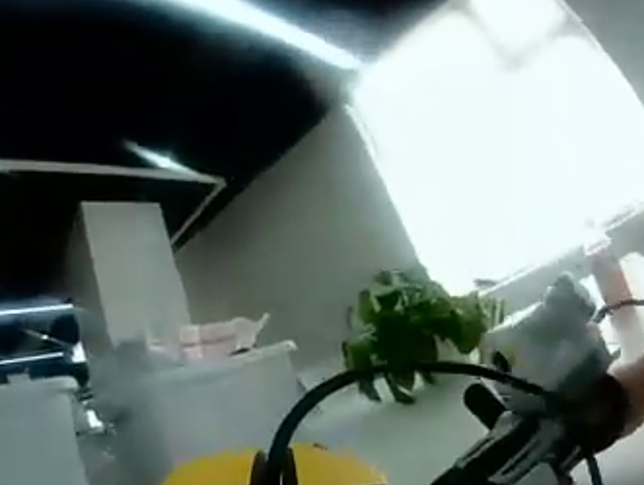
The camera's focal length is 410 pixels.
**Question:** I'd like the distance from the camera to the point at x=571, y=312.
A) 47 cm
B) 22 cm
**Answer:** B) 22 cm

**Question:** Which is nearer to us in this shot, the point at x=257, y=170 or the point at x=144, y=147?
A) the point at x=257, y=170
B) the point at x=144, y=147
**Answer:** B) the point at x=144, y=147

**Question:** Is the point at x=516, y=88 or is the point at x=357, y=43 the farther one from the camera?
A) the point at x=516, y=88
B) the point at x=357, y=43
**Answer:** B) the point at x=357, y=43

**Question:** How far does the point at x=337, y=355 lie from the point of view of this shot?
A) 155 cm
B) 306 cm
C) 79 cm
D) 40 cm
**Answer:** B) 306 cm

**Question:** What is the distance between the camera and the point at x=477, y=32?
A) 53 cm
B) 235 cm
C) 87 cm
D) 143 cm
**Answer:** B) 235 cm

**Question:** Can you estimate how far the point at x=257, y=170 is from the point at x=571, y=312?
A) 81 cm
B) 353 cm
C) 39 cm
D) 169 cm
**Answer:** B) 353 cm

**Question:** Length of the straight line joining the point at x=357, y=43 and the point at x=516, y=88?
A) 118 cm
B) 54 cm
**Answer:** A) 118 cm

